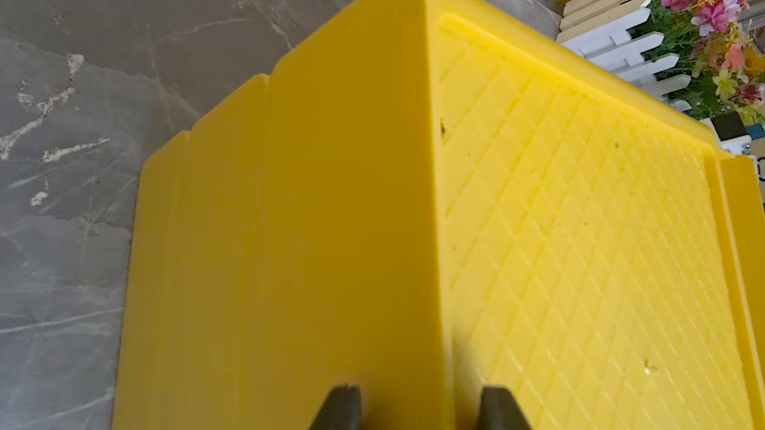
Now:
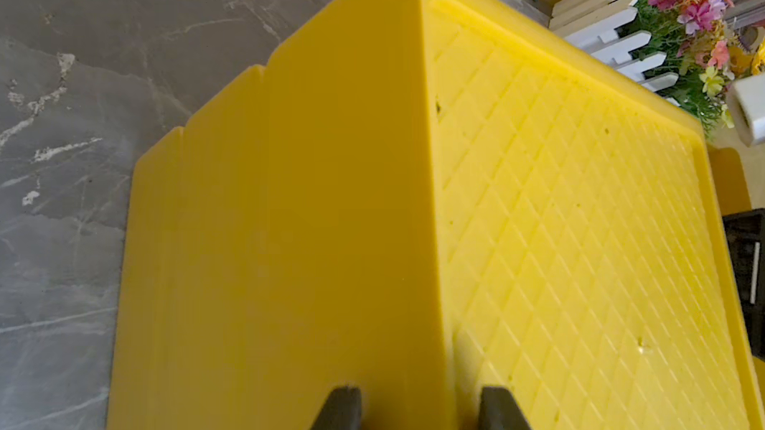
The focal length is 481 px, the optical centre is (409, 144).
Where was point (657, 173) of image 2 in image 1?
[668, 188]
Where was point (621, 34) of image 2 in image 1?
[633, 35]
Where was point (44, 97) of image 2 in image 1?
[53, 98]
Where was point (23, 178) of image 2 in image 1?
[31, 179]
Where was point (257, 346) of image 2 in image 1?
[259, 364]
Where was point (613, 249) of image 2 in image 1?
[621, 269]
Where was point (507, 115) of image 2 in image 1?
[514, 135]
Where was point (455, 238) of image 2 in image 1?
[458, 267]
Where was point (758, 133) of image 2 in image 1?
moved
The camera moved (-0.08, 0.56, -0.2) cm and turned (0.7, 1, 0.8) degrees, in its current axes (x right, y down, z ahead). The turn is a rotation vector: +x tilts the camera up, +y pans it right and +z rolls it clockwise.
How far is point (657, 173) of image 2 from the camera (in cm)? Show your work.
Same point in image 1: (668, 188)
Lens distortion: small
Corrected for the turn = (668, 188) rotated by (-0.7, -1, -0.8) degrees = (658, 190)
Shift in y = 190 - 173 = 17 px
Pixels from centre = 190 - 144 = 46 px
Depth = (focal length × move down - pixels from centre × move ahead) / shift = (481 × 0.56 - 46 × (-0.2)) / 17 = (269.36 - (-9.2)) / 17 = 278.56 / 17 = 16.4 cm
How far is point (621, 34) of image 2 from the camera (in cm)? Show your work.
Same point in image 1: (633, 35)
Lens distortion: small
Corrected for the turn = (633, 35) rotated by (-0.7, -1, -0.8) degrees = (621, 39)
Shift in y = 39 - 34 = 5 px, too small to triangulate
Depth by eye ≈ 57.9 cm
